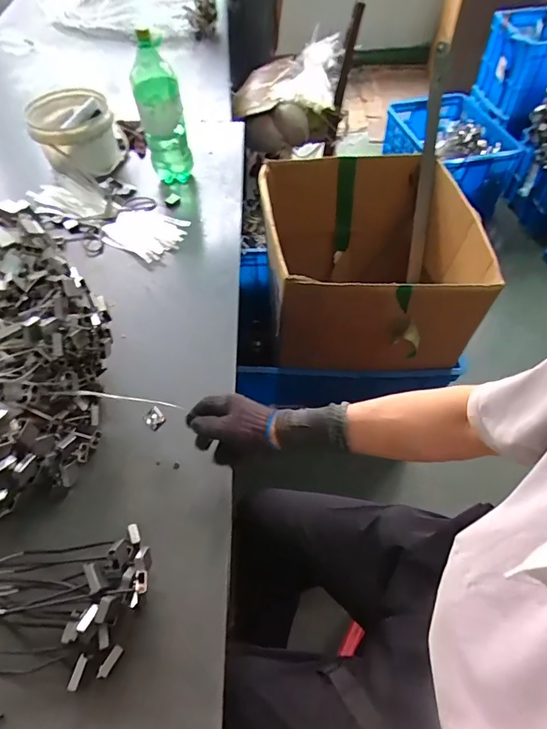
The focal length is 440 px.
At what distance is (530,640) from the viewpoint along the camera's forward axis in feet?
0.956

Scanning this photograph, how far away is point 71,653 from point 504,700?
0.477 meters

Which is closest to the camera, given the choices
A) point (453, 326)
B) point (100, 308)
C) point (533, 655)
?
point (533, 655)

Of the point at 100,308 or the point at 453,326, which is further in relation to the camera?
the point at 453,326

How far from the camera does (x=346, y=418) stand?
0.535 meters

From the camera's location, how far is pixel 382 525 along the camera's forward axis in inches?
23.76

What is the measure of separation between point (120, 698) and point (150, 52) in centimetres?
114.5

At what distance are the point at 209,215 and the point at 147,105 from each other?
28.4 centimetres

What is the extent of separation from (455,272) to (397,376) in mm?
328

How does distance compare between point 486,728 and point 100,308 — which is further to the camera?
point 100,308

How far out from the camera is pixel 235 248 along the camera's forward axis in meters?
1.020

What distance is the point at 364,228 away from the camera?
1381 mm

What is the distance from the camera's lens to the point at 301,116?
66.73 inches

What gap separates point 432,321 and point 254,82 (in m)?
1.793

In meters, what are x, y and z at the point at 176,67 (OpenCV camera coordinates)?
(-0.439, -1.349, 1.977)

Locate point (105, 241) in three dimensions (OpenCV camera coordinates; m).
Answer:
(-0.388, -0.283, 1.005)

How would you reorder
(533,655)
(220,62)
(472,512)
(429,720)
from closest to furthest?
(533,655), (429,720), (472,512), (220,62)

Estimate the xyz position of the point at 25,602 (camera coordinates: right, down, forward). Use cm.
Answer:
(-31.6, 30.3, 55.6)

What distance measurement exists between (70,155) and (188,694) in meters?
1.182

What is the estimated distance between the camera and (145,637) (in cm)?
54.1

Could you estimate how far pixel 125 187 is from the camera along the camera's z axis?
1150 millimetres

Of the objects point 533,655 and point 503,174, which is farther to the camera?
point 503,174

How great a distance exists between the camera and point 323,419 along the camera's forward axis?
542 mm
